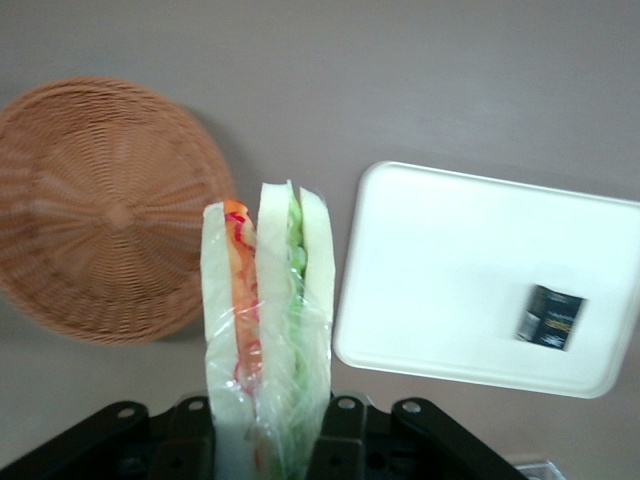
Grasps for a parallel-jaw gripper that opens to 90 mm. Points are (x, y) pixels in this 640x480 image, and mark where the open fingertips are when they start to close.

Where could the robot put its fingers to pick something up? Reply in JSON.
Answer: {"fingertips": [[530, 345], [547, 281]]}

